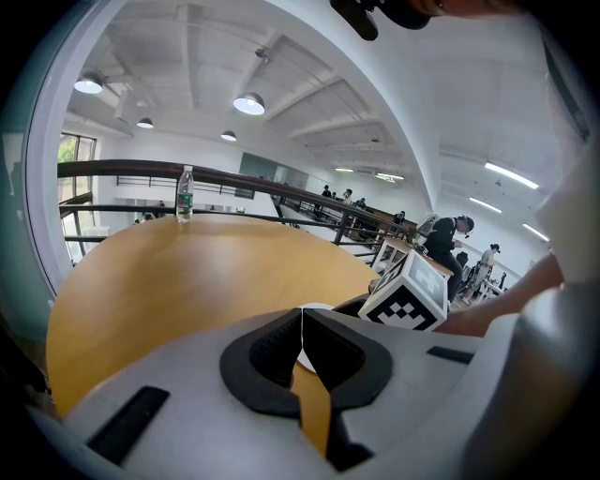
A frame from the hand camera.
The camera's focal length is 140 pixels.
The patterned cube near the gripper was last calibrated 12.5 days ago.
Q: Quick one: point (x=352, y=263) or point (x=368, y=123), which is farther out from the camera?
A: point (x=368, y=123)
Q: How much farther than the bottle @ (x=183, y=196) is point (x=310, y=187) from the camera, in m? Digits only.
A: 6.25
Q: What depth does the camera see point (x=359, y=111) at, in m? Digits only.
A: 2.79
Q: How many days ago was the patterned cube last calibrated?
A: The patterned cube was last calibrated 12.5 days ago.
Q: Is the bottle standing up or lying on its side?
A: The bottle is standing upright.
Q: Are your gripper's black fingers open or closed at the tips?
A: They look closed, with the tips meeting.
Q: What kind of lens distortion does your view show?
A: Strong fisheye distortion with dark corners.
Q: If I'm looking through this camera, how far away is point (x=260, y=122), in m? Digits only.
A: 4.95
